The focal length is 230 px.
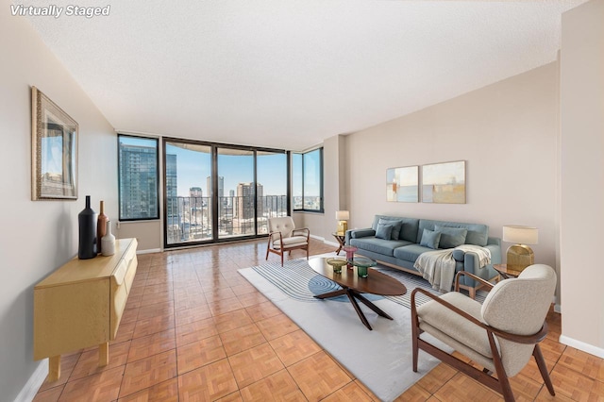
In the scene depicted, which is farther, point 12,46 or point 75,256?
point 75,256

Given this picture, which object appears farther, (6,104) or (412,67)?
(412,67)

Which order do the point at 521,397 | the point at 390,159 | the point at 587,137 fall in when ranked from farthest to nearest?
the point at 390,159, the point at 587,137, the point at 521,397

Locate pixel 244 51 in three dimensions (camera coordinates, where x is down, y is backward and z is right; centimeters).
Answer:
(-155, -234, -59)

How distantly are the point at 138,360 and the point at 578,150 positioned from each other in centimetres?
408

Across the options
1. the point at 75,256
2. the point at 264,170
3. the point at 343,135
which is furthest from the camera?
the point at 264,170

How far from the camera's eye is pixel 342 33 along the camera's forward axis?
209 centimetres

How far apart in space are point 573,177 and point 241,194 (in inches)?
245

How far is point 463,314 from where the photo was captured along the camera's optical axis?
1.32 metres

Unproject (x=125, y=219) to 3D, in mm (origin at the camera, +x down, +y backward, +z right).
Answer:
(418, -5133, -3994)

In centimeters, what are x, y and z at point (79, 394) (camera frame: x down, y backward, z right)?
(132, -153, -151)

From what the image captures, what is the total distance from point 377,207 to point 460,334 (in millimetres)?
3703

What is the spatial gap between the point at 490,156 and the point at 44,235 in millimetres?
5159

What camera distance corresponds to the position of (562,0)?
5.96ft

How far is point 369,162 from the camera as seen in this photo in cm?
520

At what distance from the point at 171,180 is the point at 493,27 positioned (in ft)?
20.6

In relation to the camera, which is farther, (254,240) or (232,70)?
(254,240)

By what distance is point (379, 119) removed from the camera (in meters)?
4.59

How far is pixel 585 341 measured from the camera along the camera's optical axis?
1.89 meters

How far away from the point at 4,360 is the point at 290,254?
13.1ft

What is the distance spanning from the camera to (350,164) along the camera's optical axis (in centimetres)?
574

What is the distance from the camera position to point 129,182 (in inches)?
203

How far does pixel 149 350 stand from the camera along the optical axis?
1.97 m
